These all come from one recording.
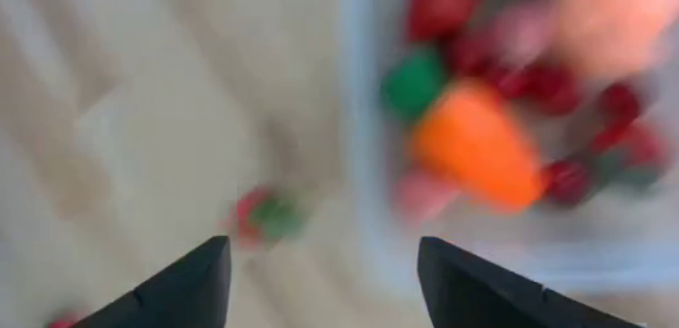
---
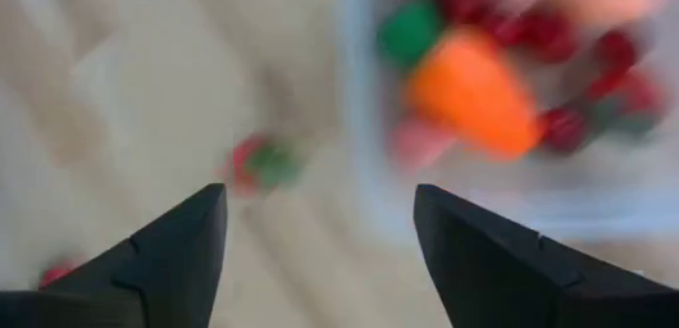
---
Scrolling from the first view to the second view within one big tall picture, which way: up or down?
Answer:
down
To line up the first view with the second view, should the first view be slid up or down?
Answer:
up
